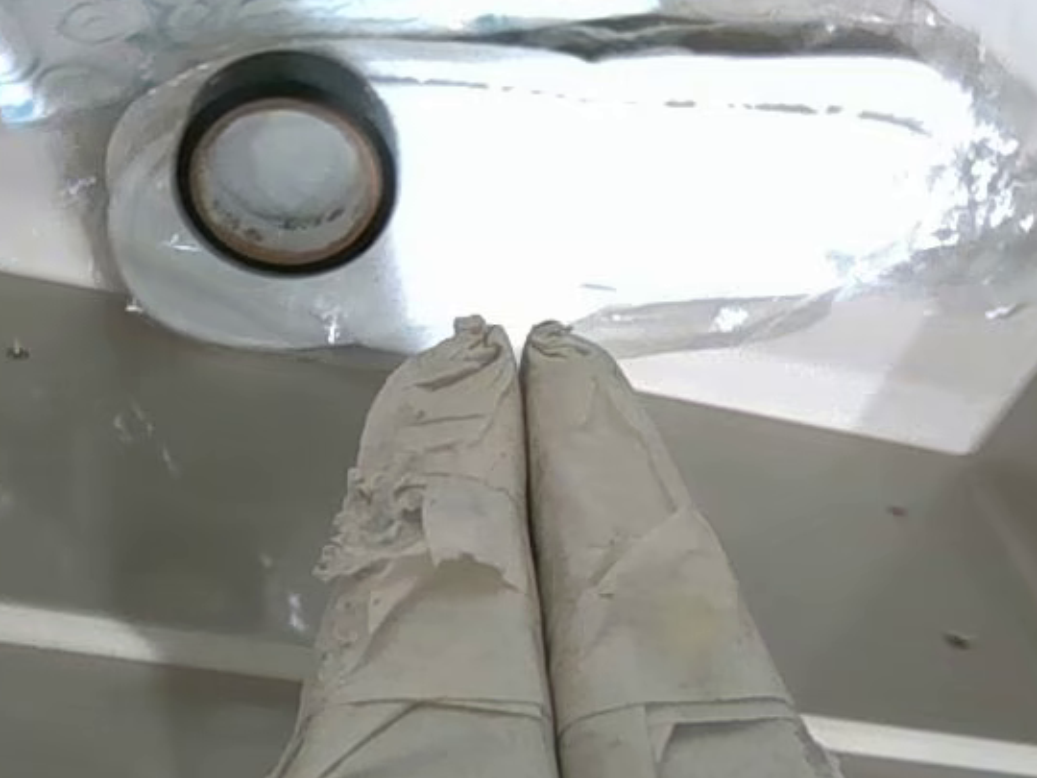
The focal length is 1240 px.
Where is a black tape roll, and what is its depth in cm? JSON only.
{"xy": [294, 81], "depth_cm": 33.4}
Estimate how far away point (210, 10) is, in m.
0.335
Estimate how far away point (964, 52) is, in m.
0.385
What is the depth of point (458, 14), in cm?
34.7
